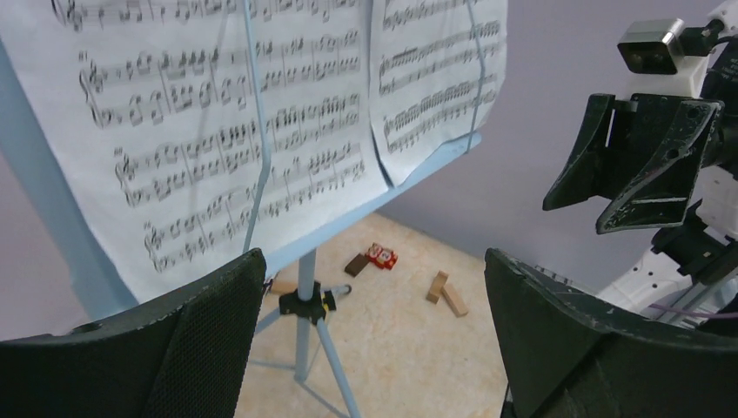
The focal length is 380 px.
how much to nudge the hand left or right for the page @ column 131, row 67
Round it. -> 11 centimetres left
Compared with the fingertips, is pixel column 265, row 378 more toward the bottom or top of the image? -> bottom
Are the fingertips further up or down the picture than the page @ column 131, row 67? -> down
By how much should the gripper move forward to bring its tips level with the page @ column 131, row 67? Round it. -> 8 centimetres
